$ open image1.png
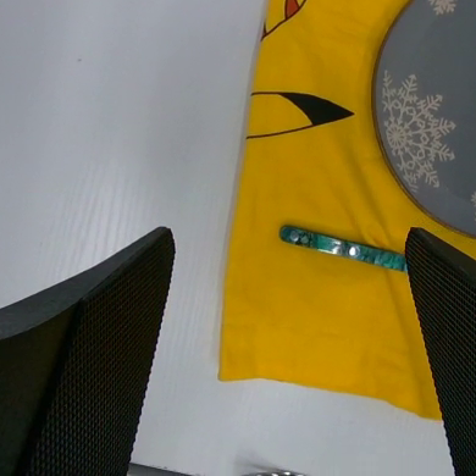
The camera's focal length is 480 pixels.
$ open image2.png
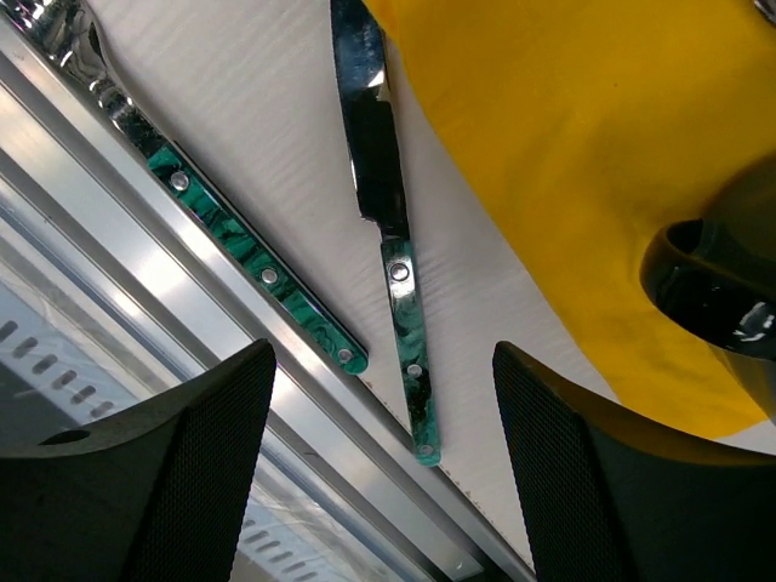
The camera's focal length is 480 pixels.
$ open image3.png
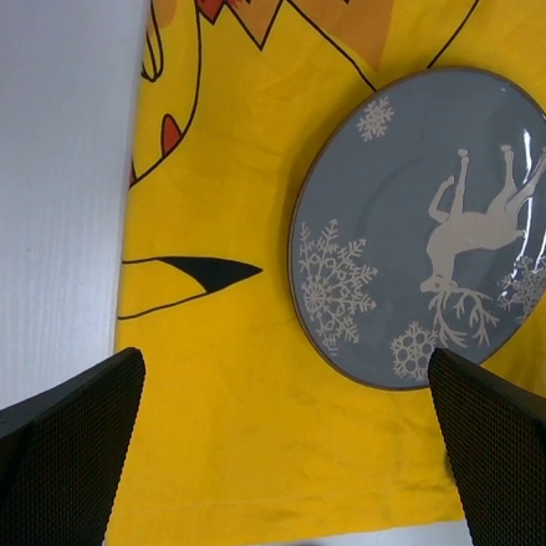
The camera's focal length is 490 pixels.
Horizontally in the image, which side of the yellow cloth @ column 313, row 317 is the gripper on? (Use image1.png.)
left
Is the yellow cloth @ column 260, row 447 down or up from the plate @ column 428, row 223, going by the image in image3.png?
down
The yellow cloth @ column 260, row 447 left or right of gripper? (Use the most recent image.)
left
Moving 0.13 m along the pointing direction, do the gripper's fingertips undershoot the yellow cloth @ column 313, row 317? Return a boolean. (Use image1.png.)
false
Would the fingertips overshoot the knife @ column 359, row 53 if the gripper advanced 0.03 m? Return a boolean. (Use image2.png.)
false
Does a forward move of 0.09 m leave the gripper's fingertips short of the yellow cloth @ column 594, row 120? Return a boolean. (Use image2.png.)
false
